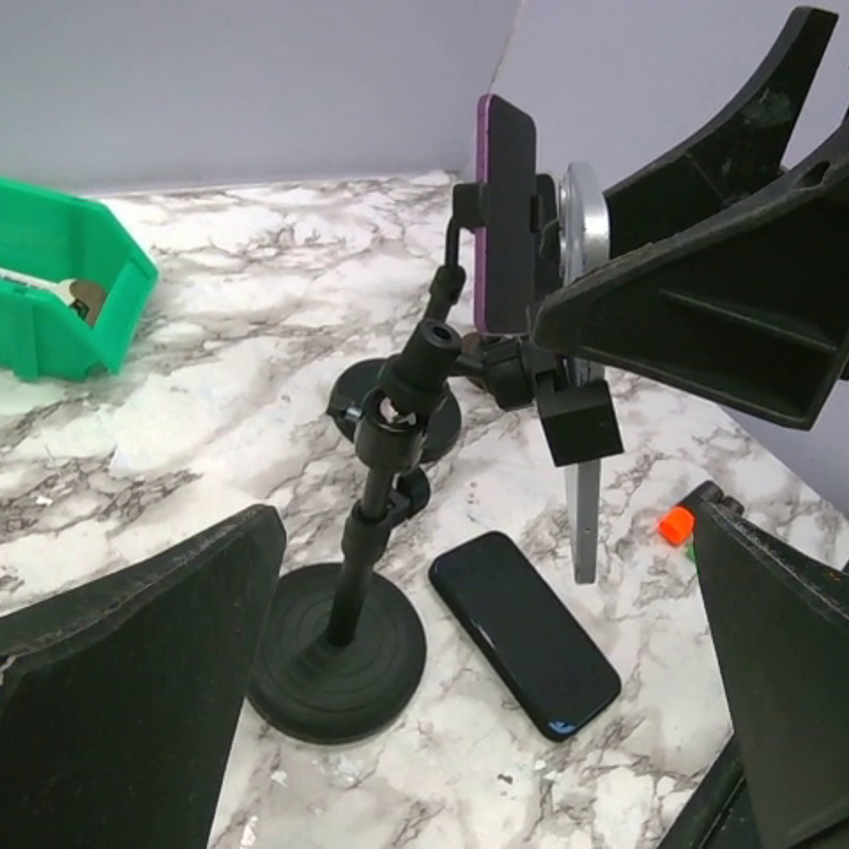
Prompt: In standard image coordinates, where y grows downward, which of the purple-edged phone @ [503, 243] or the black phone @ [535, 644] has the larger y value?
Response: The black phone

Prompt: With image rows numbered from the top starting at zero, is the row number of the black phone @ [535, 644] larger than that of the purple-edged phone @ [503, 243]?
Response: Yes

